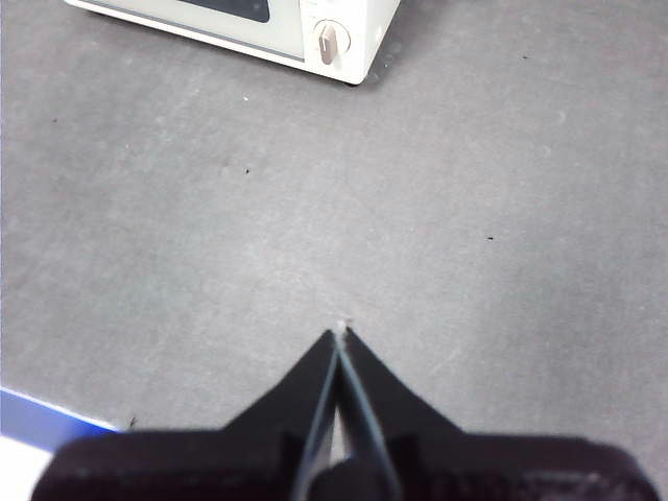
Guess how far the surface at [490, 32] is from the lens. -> Its depth is about 56.0 cm.
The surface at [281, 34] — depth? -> Approximately 46.7 cm.
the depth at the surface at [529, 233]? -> Roughly 44.9 cm from the viewpoint.
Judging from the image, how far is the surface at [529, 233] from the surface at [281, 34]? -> 31.0 cm
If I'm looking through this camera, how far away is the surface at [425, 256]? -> About 43.8 cm from the camera.
